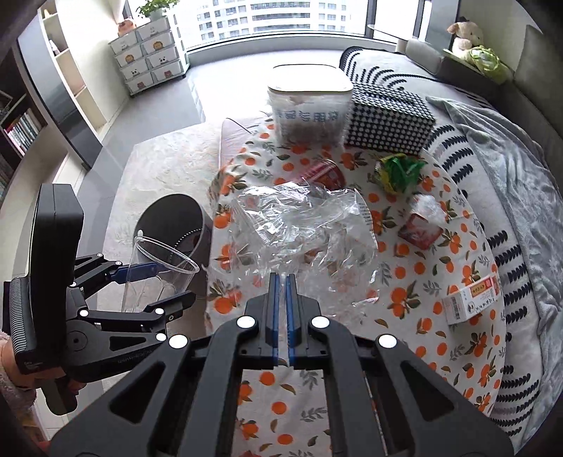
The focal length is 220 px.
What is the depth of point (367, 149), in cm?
41.4
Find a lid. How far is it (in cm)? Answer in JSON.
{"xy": [298, 76], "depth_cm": 32.2}
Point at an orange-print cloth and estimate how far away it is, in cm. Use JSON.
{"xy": [288, 402], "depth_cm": 21.5}
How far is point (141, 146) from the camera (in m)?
1.108
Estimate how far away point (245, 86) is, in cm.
141.9
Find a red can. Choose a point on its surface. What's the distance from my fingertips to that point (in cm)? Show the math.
Where the fingertips would meet: pixel (282, 286), depth ~ 12.9 cm
Red can: pixel (323, 172), depth ~ 30.5 cm
Forward = object depth - fingertip depth = 30.5 - 12.9 = 17.6 cm
Right of the fingertips ~ 6.0 cm
Down from the fingertips ~ -11.5 cm
Distance = sqrt(forward**2 + right**2 + down**2) = sqrt(17.6**2 + 6.0**2 + (-11.5)**2) = 21.9 cm
